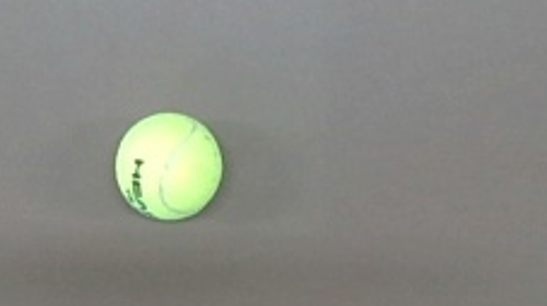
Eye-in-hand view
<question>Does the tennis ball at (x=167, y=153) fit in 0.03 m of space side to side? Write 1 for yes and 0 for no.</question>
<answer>0</answer>
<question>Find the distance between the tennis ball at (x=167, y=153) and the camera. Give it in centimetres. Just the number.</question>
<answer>55.6</answer>
